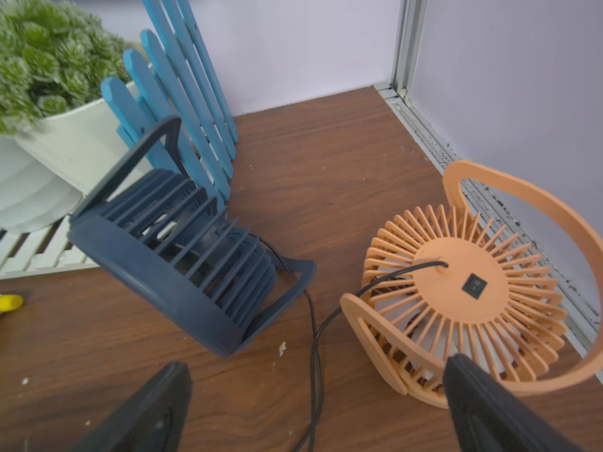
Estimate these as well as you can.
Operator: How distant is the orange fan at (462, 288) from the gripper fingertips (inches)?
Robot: ~4.8 in
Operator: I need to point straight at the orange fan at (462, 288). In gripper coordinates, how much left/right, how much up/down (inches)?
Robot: right: 3.8 in / down: 0.9 in
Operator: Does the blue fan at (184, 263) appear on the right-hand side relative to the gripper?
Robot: no
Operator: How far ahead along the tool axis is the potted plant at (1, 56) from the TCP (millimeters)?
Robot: ~134 mm
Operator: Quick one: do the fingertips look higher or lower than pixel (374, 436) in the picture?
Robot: higher
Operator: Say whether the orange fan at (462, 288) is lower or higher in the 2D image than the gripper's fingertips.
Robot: higher
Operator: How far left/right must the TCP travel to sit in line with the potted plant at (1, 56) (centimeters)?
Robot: left: 20.3 cm
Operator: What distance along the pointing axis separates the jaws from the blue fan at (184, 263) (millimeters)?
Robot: ~65 mm
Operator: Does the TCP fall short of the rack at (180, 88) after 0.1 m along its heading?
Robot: yes
